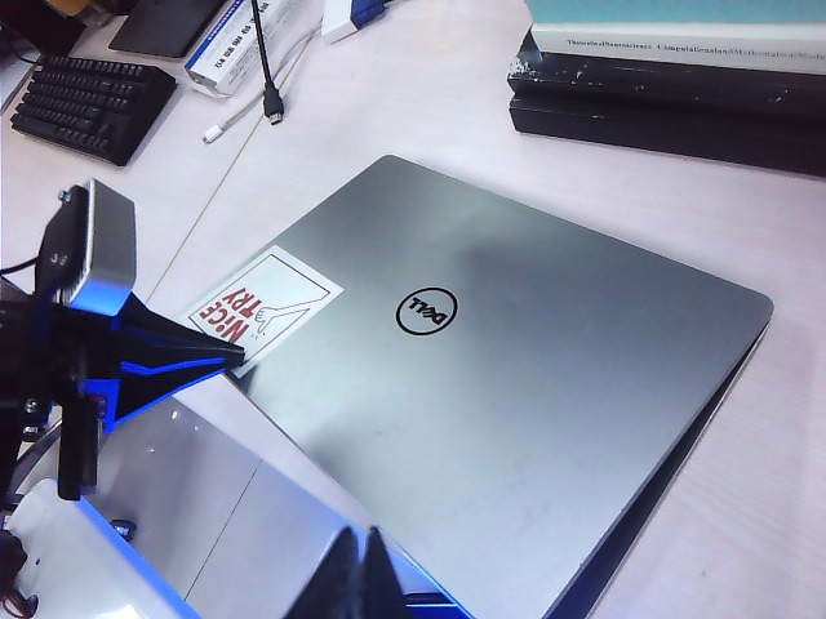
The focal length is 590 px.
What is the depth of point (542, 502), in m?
0.284
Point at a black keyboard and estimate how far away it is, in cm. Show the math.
Pixel: (90, 105)
Edge pixels: (78, 149), (108, 62)
Size in the image = √((108 − 78)² + (149 − 62)²) = 92 px
Real size ≈ 13.2 cm
Distance = focal length × real size / size in the image = 590 × 13.2 / 92 = 84.7 cm
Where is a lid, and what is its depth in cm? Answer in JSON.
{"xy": [516, 388], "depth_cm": 32.9}
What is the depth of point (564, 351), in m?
0.338
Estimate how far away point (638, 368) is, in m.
0.320
